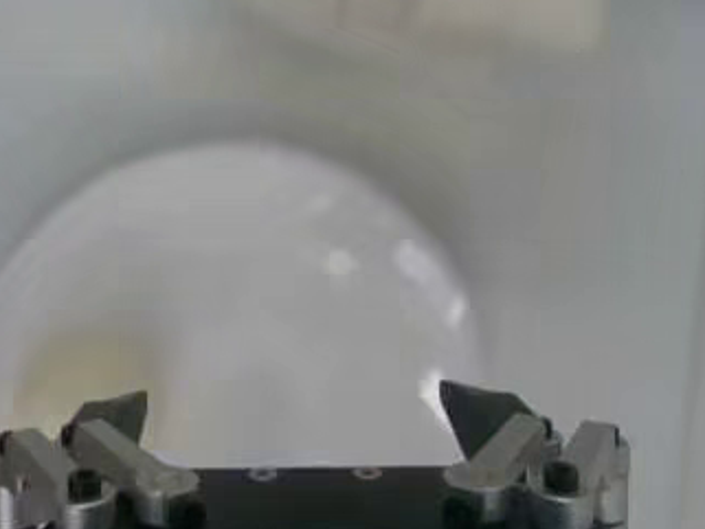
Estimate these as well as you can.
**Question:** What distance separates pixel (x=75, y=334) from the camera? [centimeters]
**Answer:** approximately 39.3 centimetres

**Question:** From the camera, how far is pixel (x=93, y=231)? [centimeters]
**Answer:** approximately 38.6 centimetres

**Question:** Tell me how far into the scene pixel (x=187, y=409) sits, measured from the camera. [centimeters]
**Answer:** approximately 42.0 centimetres

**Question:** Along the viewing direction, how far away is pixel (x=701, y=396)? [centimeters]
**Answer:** approximately 55.9 centimetres

